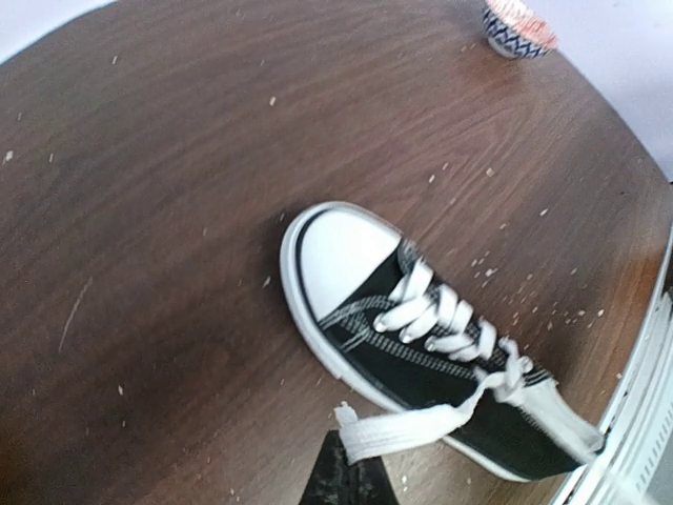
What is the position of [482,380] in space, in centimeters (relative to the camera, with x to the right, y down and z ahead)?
(7.8, 6.7, 18.5)

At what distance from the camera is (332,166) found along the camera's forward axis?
0.881 ft

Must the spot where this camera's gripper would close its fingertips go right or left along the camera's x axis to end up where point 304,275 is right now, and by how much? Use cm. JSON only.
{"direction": "left", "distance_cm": 2.4}

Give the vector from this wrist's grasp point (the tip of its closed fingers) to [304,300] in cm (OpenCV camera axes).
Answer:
(-2.4, -3.2, 10.5)

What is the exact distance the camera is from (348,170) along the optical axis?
271mm

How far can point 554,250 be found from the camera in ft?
0.97

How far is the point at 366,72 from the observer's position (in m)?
0.32

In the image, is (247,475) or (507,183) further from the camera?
(507,183)

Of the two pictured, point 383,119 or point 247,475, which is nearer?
point 247,475

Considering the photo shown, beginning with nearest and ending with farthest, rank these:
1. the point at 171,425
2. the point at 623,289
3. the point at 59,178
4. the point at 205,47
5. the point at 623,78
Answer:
the point at 171,425, the point at 59,178, the point at 205,47, the point at 623,289, the point at 623,78

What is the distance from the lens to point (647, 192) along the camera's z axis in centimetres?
38.7

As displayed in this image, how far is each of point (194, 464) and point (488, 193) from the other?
312mm

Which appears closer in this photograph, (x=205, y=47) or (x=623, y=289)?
(x=205, y=47)

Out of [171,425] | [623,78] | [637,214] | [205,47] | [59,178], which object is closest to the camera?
[171,425]

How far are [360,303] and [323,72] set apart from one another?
0.761ft

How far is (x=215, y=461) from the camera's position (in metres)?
0.18

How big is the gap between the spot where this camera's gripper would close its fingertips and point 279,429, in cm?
12.4

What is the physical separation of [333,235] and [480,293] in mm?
132

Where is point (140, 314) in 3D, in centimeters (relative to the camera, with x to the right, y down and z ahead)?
(-13.3, 3.3, 20.1)

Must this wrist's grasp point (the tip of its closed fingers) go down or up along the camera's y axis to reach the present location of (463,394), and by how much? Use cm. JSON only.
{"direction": "down", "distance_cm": 2.8}

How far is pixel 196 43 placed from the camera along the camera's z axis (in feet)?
0.94

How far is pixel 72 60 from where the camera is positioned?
0.25m

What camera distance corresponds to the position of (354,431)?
0.281 feet

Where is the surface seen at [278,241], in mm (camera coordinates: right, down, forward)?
(-46, -15, 239)

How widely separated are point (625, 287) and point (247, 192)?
1.293 feet

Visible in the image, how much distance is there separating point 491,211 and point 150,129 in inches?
11.69

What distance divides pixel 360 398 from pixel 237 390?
0.08 metres
